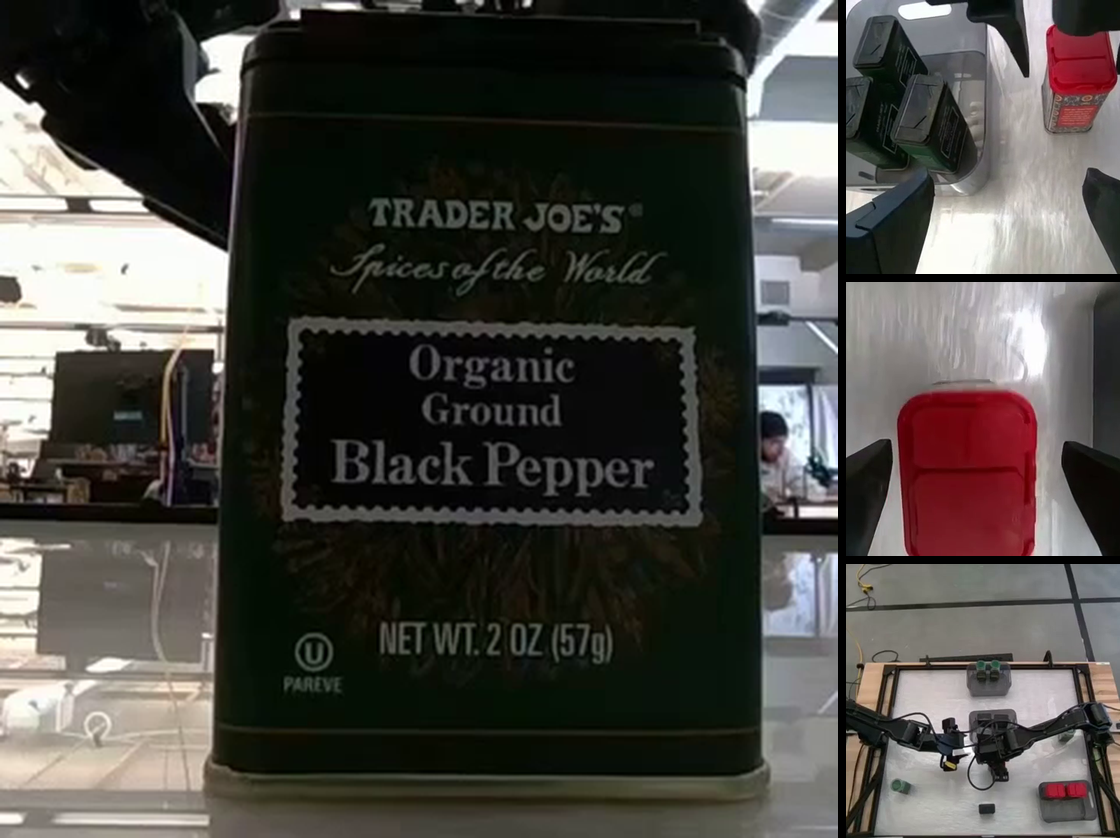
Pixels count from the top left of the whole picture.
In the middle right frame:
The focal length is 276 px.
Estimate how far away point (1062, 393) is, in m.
0.17
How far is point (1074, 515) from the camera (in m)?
0.18
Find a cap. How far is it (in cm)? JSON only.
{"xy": [966, 472], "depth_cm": 8.0}
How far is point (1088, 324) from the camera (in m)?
0.16
